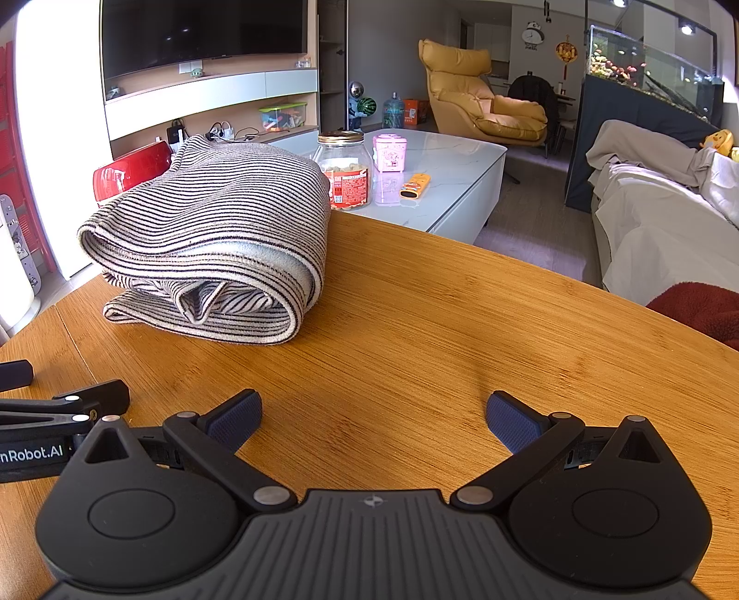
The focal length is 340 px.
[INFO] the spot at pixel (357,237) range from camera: 288 mm
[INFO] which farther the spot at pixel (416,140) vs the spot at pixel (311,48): the spot at pixel (311,48)
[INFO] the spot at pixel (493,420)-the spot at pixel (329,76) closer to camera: the spot at pixel (493,420)
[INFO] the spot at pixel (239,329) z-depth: 185 mm
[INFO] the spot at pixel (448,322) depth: 203 mm
